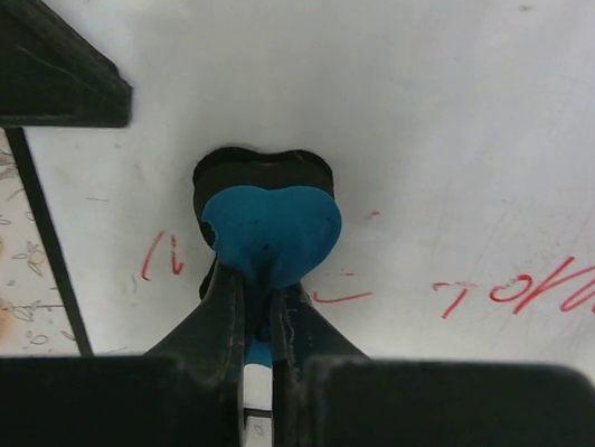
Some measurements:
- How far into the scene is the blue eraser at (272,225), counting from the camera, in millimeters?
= 117
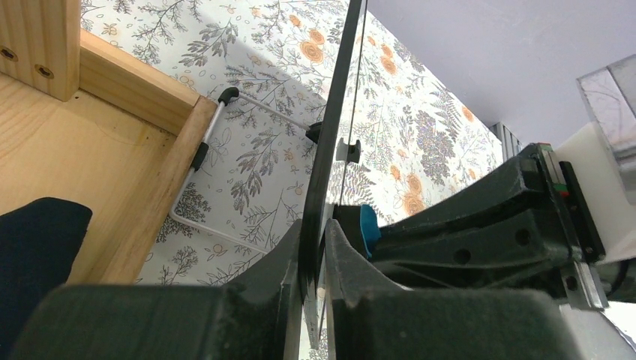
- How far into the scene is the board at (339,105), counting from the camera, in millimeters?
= 127
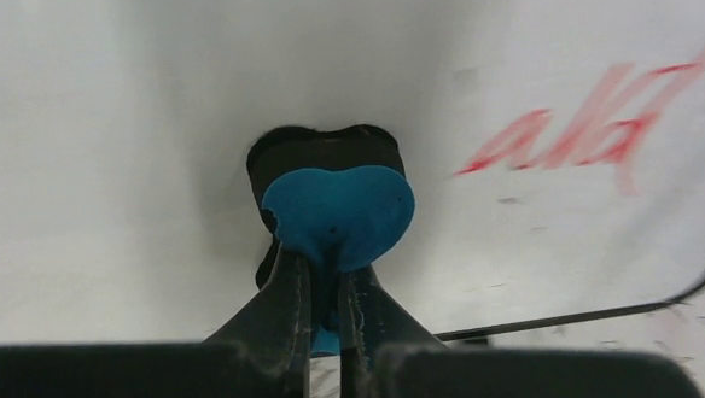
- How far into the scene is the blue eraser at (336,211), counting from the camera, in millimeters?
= 116
